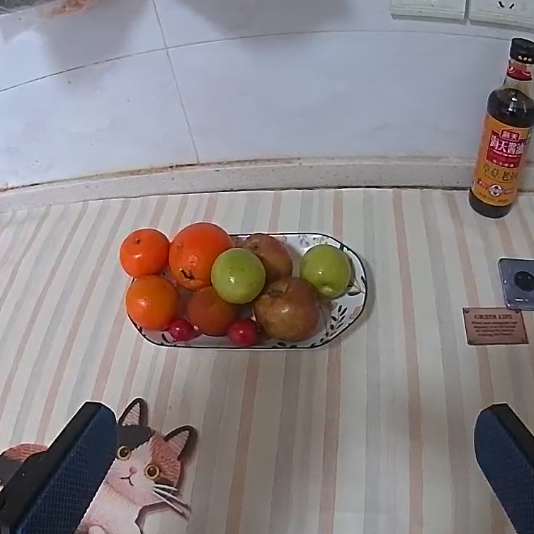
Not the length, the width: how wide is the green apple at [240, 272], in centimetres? 5 cm
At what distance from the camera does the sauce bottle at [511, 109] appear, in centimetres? 43 cm
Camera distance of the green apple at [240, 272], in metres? 0.42 m
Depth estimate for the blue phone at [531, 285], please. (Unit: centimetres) 47 cm
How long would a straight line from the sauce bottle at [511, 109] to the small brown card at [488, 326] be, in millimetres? 250 mm
